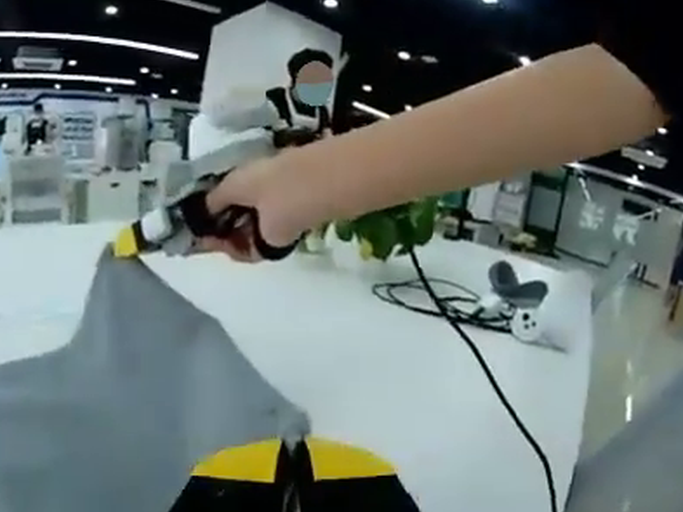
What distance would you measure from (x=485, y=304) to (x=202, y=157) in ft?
2.023

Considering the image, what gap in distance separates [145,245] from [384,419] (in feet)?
0.941

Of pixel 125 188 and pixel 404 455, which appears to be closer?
pixel 404 455

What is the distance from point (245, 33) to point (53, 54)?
3.885 meters

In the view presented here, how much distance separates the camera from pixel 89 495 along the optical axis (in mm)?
169

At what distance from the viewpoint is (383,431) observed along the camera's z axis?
33.1 cm

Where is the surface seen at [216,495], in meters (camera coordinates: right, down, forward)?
(-0.028, 0.055, 0.068)

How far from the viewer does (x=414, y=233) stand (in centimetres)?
76.2

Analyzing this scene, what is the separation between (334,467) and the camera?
0.086m

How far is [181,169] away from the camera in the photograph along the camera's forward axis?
8.668ft

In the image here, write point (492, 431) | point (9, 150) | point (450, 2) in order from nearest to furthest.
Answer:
point (492, 431) < point (9, 150) < point (450, 2)

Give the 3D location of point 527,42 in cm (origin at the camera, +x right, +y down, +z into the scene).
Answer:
(199.0, -223.3, 302.1)

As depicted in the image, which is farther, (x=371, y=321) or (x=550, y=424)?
(x=371, y=321)

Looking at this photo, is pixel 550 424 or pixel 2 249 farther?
pixel 2 249

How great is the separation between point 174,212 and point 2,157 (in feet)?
10.106

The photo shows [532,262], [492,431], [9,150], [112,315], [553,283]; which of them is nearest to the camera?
[112,315]

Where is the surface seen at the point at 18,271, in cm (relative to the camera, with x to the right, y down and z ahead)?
(-58.2, 2.0, 47.7)

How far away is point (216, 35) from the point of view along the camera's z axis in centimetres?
358.7

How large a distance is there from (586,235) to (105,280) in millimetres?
6753

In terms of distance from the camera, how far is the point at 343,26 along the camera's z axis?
3587 millimetres

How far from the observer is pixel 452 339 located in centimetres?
58.4

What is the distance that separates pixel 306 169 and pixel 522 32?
394.2cm

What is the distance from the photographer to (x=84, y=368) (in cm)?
28.7
